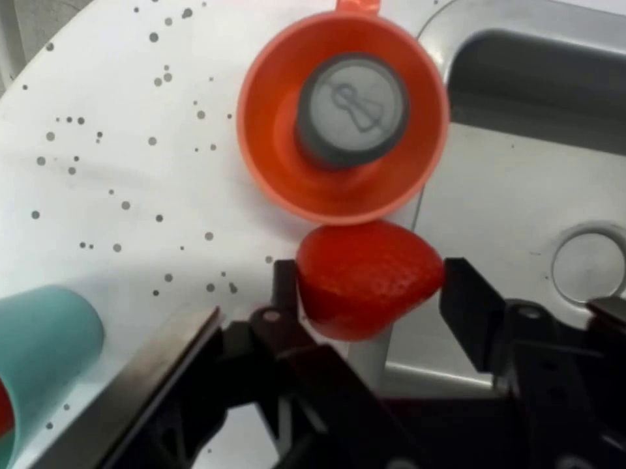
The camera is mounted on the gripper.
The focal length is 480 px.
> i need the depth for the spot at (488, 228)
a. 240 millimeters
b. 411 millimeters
a
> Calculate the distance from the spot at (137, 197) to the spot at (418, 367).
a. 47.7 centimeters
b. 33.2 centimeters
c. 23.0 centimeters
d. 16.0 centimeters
d
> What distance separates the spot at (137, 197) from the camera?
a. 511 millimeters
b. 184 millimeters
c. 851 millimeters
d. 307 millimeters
b
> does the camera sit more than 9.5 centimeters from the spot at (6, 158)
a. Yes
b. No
a
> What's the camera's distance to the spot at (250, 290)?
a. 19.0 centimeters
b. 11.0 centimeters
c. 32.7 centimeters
a
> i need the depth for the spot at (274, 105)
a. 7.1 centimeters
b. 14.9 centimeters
b
